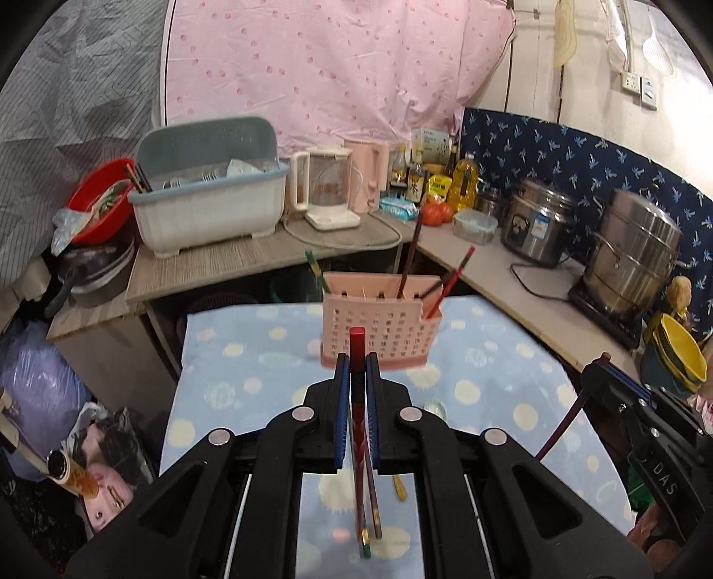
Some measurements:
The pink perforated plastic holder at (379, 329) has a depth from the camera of 399 millimeters.
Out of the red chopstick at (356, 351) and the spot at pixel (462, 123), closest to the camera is the red chopstick at (356, 351).
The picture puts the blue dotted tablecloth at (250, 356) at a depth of 437 millimeters.
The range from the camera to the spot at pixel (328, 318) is 386 millimeters.
